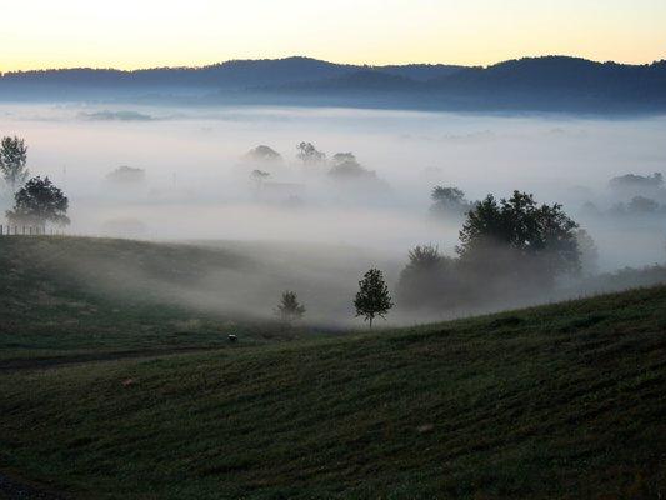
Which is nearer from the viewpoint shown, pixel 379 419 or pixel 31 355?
pixel 379 419

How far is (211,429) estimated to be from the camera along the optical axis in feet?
125

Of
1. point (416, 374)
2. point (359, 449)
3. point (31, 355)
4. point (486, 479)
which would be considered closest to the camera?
point (486, 479)

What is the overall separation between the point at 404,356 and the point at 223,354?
15132 mm

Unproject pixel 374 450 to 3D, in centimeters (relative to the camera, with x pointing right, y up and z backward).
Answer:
(160, -780, -3167)

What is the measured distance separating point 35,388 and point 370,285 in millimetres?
33701

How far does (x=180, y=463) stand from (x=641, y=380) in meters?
19.2

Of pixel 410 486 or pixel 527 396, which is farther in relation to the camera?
pixel 527 396

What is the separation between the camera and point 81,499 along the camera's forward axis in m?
31.9

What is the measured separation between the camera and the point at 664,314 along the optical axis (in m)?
40.6

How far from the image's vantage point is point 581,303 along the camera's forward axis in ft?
161

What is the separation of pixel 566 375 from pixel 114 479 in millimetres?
19453

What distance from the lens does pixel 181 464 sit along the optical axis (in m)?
34.7

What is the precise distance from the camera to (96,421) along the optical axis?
138 ft

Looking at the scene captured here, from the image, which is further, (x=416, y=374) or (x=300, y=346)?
(x=300, y=346)

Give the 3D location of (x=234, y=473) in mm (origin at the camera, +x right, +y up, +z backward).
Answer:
(-3986, -9008, -32872)

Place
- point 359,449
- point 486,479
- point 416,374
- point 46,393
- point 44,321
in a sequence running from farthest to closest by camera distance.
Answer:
point 44,321 > point 46,393 > point 416,374 > point 359,449 > point 486,479

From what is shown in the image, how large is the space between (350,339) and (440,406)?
57.3ft

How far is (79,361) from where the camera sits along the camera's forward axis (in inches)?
2335

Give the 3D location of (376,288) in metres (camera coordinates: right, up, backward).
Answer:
(3.95, -3.45, -73.57)

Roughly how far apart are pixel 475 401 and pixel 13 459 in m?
21.4

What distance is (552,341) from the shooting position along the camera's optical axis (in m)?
39.8

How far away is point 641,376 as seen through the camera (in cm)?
3152
